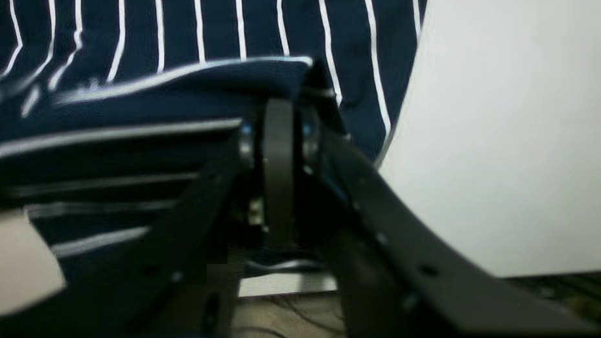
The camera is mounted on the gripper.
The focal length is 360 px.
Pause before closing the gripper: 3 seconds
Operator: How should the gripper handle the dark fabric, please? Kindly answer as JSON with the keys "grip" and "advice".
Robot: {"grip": "gentle pinch", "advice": "Hold an edge of the fabric and move slowly so it does not bunch up or snag."}
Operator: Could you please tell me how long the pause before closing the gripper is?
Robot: 3 seconds
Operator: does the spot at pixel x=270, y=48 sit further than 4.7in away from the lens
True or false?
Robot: True.
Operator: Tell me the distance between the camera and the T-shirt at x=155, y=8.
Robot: 8.5in.
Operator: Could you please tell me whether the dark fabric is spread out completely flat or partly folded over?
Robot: Partly folded over
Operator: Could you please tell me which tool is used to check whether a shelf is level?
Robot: A spirit level
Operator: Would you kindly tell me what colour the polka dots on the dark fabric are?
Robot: The dark fabric has white stripes on it, not polka dots.
